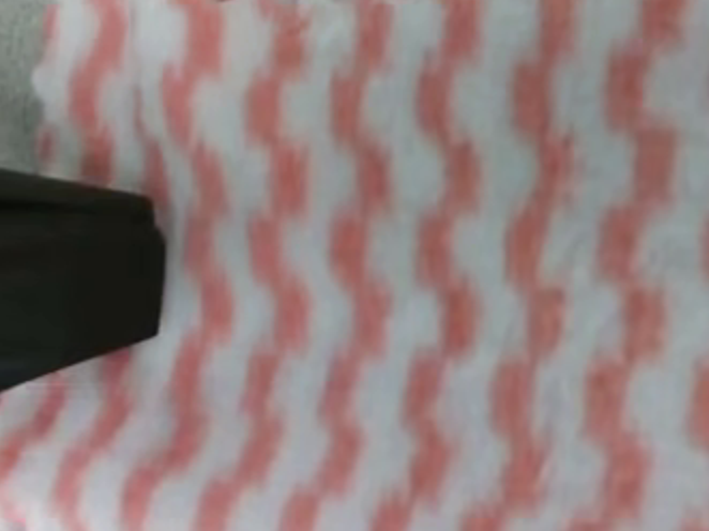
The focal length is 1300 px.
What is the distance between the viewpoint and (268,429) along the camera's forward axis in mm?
207

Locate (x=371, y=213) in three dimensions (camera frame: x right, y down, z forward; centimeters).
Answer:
(0.3, -0.8, 20.1)

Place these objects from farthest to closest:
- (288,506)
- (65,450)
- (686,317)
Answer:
(65,450)
(288,506)
(686,317)

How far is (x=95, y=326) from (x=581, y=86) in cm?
8.3

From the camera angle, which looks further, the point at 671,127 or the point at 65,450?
the point at 65,450

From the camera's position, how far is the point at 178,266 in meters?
0.219

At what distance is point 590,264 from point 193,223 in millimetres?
69

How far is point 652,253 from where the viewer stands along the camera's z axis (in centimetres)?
18.0

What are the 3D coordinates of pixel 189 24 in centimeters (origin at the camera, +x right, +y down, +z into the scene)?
(-2.7, -4.0, 21.8)

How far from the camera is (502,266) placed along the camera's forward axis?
0.626 ft

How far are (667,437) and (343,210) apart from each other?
0.061 m

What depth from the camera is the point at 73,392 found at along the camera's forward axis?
8.99 inches

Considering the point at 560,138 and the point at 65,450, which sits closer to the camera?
the point at 560,138

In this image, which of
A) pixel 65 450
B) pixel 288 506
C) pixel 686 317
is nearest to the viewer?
pixel 686 317

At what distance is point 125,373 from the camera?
0.735 ft

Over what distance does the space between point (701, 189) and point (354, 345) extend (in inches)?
2.32

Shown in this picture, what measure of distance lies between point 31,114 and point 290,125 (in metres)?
0.054

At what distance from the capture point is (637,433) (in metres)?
0.181

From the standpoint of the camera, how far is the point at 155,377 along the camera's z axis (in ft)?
0.728

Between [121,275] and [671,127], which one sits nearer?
[671,127]

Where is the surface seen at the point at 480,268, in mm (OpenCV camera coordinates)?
(19, 0, 193)

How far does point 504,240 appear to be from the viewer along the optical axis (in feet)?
0.626
